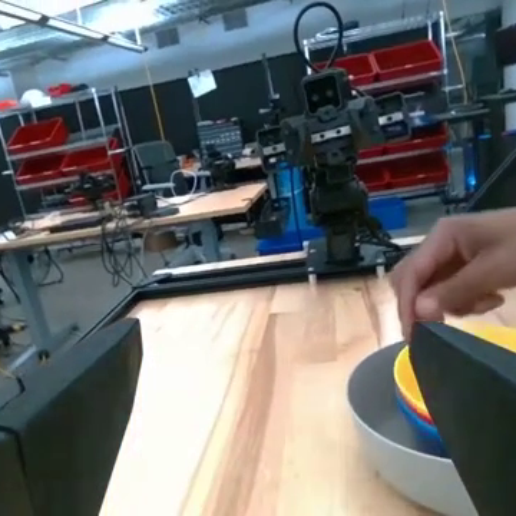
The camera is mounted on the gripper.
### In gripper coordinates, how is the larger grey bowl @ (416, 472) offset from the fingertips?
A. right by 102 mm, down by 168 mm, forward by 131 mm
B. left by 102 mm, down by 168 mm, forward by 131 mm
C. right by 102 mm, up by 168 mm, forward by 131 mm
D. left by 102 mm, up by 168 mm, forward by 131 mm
A

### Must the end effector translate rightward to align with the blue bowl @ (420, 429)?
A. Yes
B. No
A

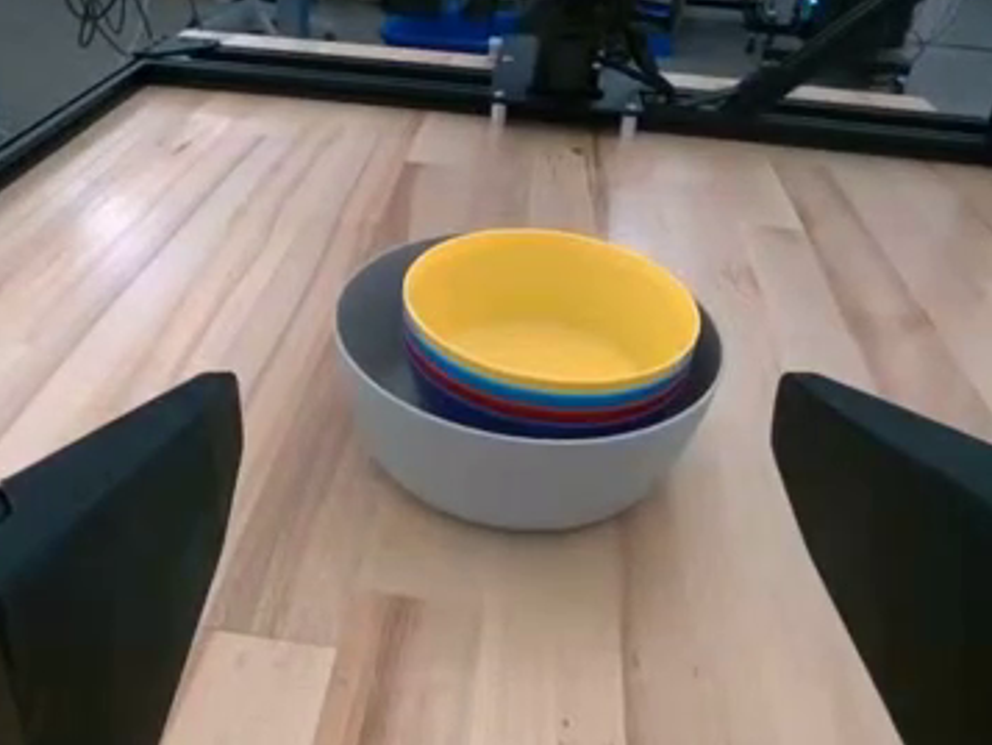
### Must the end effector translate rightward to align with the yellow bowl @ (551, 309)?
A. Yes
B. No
A

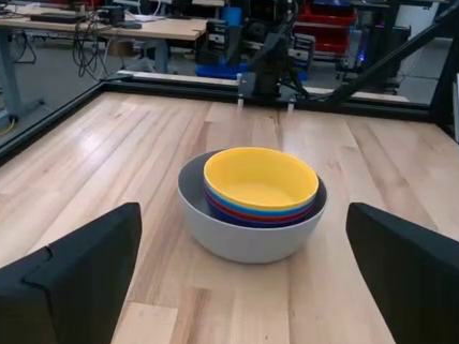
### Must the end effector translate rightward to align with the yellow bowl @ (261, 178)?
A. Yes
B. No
A

